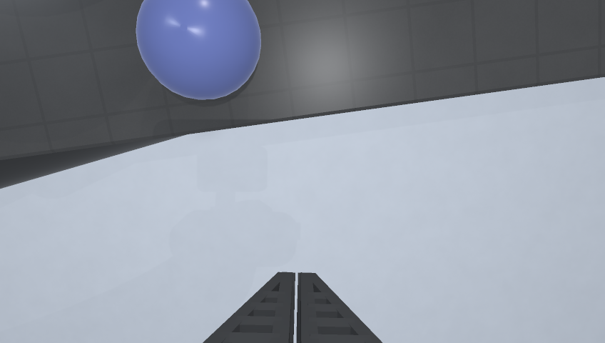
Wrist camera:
### How far apart are the fingertips and the ball? Roughly is fine. Reply in plain English.
Looks like 106mm.

### What is the vertical displacement of the surface at (242, 62) from the gripper axis in the gripper's own frame? Roughly is fine. Reply in plain English.
Estimate: 78mm up.

### aim check on the surface at (227, 53), tolerance 40mm
no

### Given the gripper's current pointing direction, how far ahead of the fingertips is the surface at (145, 92)? Roughly is fine. Reply in plain English.
The surface at (145, 92) is 108mm ahead.

### Figure out if the end effector must move up or down in its own image frame to point at the surface at (145, 92). Reply in plain English.
Up in the wrist-cam view.

### Which side would I find the surface at (145, 92) on relative to my fingers, left or right? Reply in plain English.
From what I can see, left.

